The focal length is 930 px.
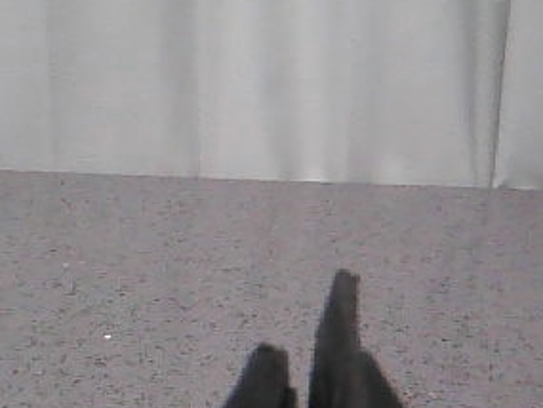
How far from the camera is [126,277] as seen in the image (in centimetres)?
62.3

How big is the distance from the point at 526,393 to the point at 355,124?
350mm

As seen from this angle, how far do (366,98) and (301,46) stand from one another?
0.071 m

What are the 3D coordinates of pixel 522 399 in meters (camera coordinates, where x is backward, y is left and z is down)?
(-0.498, -0.136, 0.105)

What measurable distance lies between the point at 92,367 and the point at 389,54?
390 millimetres

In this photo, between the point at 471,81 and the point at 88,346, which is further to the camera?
the point at 471,81

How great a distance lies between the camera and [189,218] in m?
0.727

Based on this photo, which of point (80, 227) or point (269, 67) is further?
point (269, 67)

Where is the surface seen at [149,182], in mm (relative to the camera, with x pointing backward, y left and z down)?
(-796, 103, -19)

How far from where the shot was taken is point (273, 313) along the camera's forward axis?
58.5 centimetres

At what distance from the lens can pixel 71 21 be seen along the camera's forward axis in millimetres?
760

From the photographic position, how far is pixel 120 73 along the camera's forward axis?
0.778 meters

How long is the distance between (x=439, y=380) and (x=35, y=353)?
0.738 ft

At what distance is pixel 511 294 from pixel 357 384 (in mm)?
539

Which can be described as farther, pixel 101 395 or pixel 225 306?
pixel 225 306

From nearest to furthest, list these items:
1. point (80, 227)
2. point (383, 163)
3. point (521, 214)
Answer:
point (80, 227) < point (521, 214) < point (383, 163)

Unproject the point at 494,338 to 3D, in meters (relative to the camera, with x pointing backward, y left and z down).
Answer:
(-0.562, -0.135, 0.082)

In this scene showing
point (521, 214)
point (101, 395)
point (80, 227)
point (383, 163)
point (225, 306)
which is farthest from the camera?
point (383, 163)

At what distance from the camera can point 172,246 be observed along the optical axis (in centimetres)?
67.2

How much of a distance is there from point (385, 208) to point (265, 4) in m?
0.193

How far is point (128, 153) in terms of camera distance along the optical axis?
0.805 m

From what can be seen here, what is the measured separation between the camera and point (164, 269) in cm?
63.8

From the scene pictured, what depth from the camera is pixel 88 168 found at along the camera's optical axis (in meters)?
0.809
